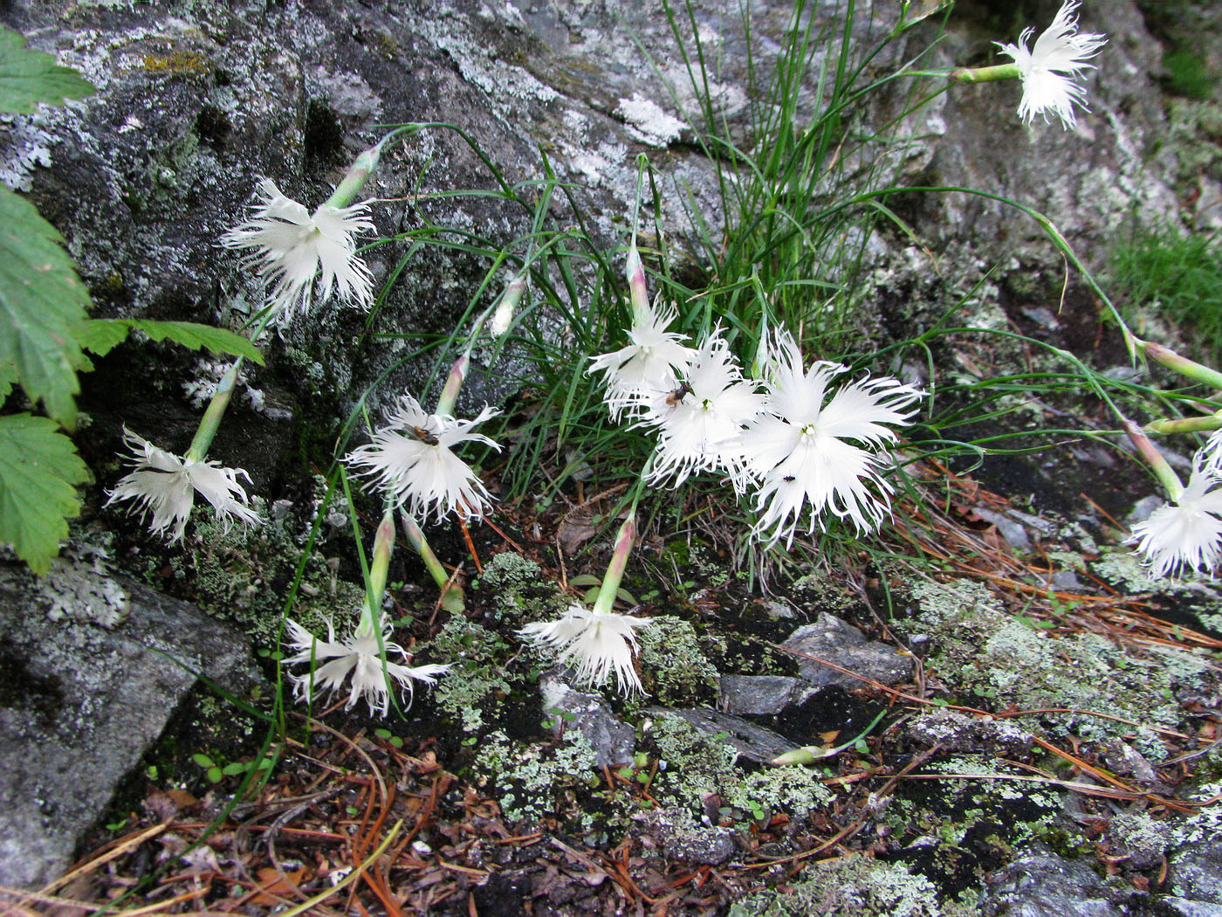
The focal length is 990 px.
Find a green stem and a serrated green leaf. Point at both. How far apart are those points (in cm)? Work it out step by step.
Green stem: pixel (378, 574), depth ~ 17.6 cm
Serrated green leaf: pixel (170, 330), depth ~ 17.5 cm
Offset across the image ~ 5.7 cm
Depth offset = 17.6 - 17.5 = 0.1 cm
Total distance = sqrt(offset across the image**2 + depth offset**2) = sqrt(5.7**2 + 0.1**2) = 5.7 cm
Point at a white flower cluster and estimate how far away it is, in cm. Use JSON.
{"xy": [761, 424], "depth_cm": 18.5}
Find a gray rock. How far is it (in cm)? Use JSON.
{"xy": [733, 733], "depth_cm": 19.4}
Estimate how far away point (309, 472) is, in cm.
21.8
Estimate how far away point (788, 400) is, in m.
0.185
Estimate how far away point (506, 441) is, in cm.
25.6
